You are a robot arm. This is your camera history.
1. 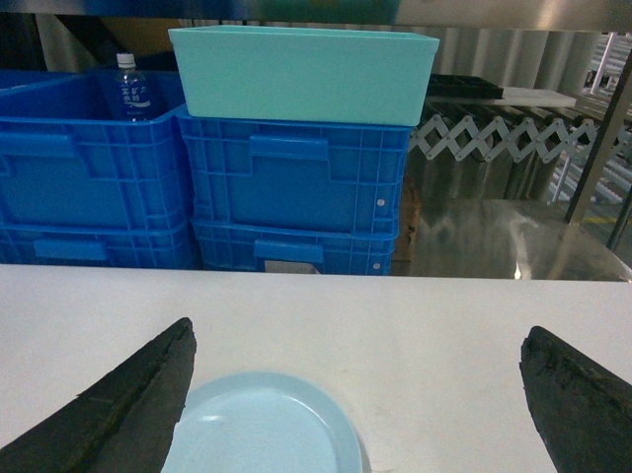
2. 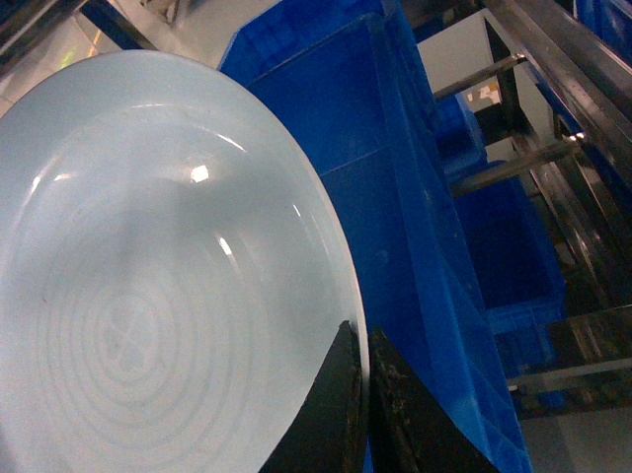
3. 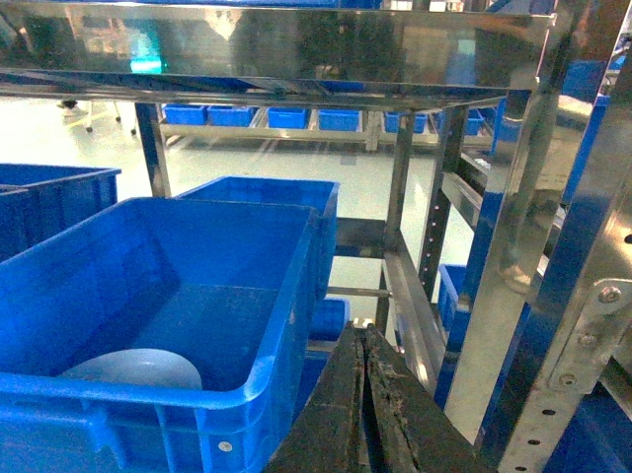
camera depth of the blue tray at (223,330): 61.0cm
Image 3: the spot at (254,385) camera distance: 26.8cm
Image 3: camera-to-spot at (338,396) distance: 7.3cm
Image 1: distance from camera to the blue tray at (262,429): 35.8cm
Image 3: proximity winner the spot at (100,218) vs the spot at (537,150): The spot at (537,150)
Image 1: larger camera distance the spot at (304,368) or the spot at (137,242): The spot at (137,242)
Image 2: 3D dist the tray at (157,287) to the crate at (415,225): 13.9cm
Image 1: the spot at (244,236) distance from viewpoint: 60.2cm
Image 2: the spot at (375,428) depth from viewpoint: 8.2cm
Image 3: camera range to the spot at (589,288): 31.9cm
